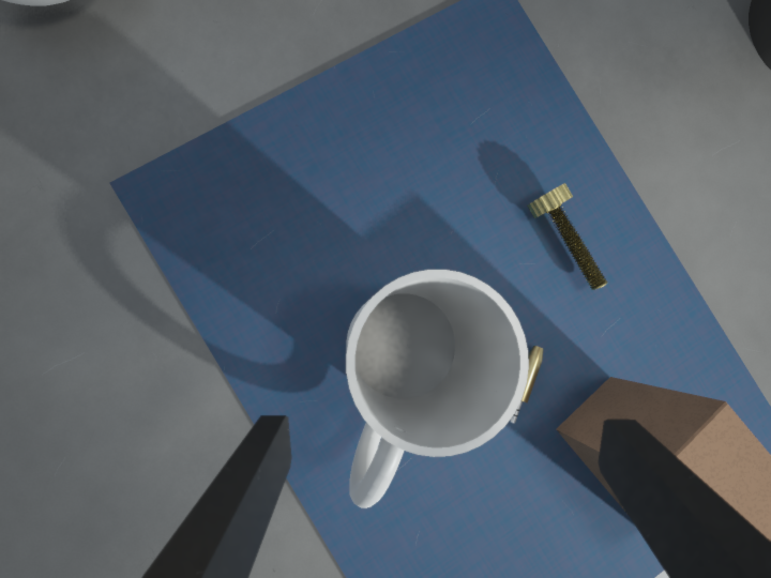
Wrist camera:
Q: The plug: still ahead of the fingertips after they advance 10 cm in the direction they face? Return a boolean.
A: True
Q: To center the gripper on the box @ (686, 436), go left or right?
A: Right.
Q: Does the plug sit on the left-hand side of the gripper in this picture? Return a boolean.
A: False
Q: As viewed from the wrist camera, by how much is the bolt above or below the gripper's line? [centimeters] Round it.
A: 3 cm up.
